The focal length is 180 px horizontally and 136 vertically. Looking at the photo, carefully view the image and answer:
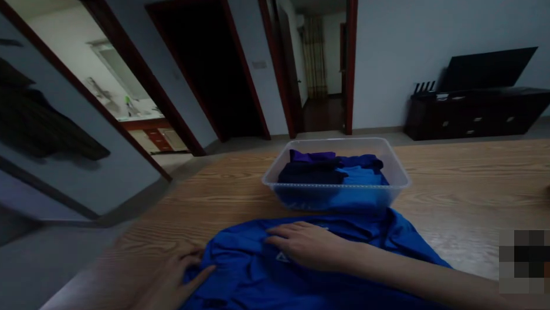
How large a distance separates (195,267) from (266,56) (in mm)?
2651

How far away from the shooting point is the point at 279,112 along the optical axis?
105.87 inches

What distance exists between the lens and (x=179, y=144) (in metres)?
3.245

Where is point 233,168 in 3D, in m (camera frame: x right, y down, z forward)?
(-0.173, 0.077, 0.779)

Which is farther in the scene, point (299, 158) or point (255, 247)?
point (299, 158)

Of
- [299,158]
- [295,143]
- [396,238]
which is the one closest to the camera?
[396,238]

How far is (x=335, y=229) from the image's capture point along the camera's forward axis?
359 mm

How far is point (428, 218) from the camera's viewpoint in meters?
0.339

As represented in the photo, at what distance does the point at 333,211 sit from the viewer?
0.398 metres

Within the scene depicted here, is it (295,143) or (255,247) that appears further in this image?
(295,143)

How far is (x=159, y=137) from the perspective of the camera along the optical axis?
10.890 ft

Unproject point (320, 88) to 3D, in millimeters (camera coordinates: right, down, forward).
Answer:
(1586, -2993, 6458)

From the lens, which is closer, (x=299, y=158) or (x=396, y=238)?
(x=396, y=238)

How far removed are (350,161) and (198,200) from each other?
50.5 centimetres

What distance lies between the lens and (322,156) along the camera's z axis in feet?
1.799

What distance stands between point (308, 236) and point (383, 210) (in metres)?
0.199

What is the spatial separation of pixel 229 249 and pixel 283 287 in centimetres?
14.0

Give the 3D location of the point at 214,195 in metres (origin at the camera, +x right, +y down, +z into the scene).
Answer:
(-0.195, 0.177, 0.602)

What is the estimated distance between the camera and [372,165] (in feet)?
1.593

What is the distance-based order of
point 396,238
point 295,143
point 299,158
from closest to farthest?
point 396,238 → point 299,158 → point 295,143

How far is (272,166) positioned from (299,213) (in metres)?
0.172

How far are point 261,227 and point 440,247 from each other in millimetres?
363

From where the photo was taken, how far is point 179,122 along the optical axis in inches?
108.66
